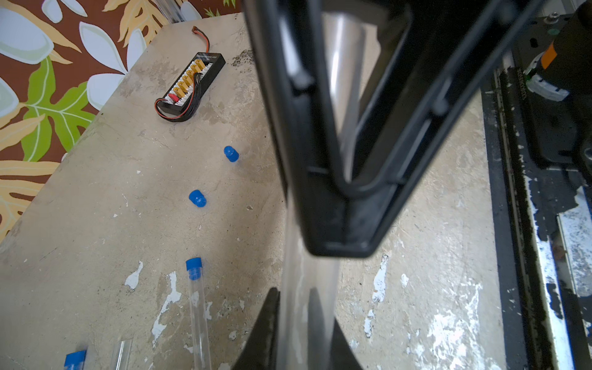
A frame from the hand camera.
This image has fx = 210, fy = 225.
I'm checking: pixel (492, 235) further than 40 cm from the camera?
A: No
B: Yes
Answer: A: No
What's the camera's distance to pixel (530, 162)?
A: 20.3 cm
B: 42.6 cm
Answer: A: 20.3 cm
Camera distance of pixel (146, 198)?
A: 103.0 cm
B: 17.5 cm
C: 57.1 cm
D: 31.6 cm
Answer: D: 31.6 cm
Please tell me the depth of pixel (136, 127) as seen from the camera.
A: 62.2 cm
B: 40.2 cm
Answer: B: 40.2 cm
